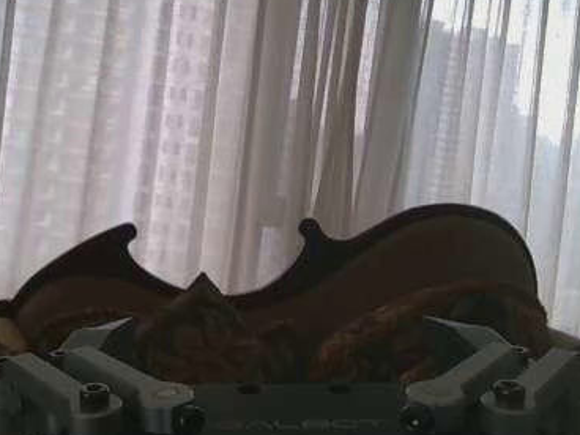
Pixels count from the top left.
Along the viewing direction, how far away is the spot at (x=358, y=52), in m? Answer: Looks like 2.52 meters.
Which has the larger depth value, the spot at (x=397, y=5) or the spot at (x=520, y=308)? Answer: The spot at (x=397, y=5) sits farther back.
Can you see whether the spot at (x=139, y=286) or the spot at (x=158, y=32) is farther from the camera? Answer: My answer is the spot at (x=158, y=32).
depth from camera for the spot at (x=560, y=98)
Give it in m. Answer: About 2.77 meters.
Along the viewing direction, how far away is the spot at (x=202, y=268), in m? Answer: Roughly 2.42 meters from the viewpoint.
